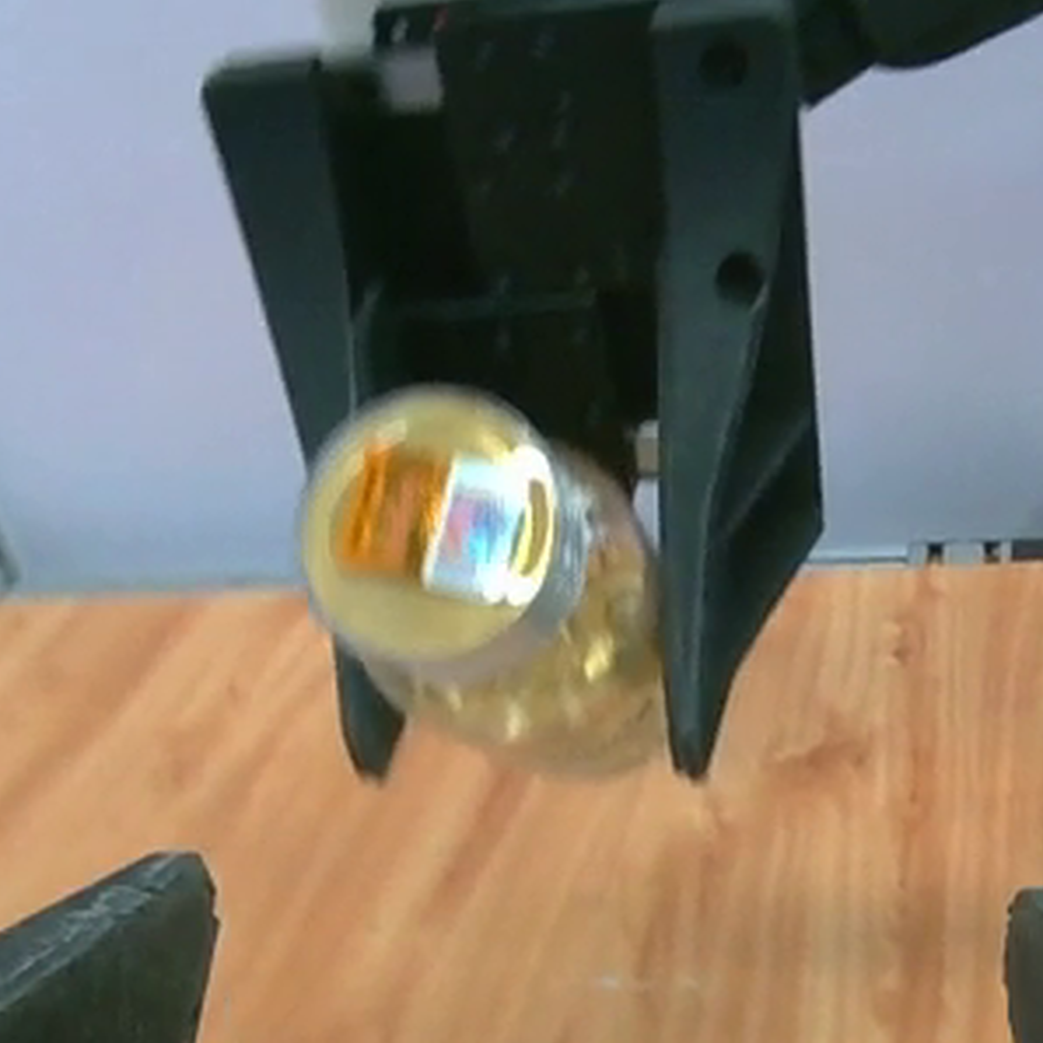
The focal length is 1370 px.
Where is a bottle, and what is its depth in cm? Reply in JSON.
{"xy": [474, 561], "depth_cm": 18.6}
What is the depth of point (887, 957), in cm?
49.0
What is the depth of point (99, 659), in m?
0.77
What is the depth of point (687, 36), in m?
0.21
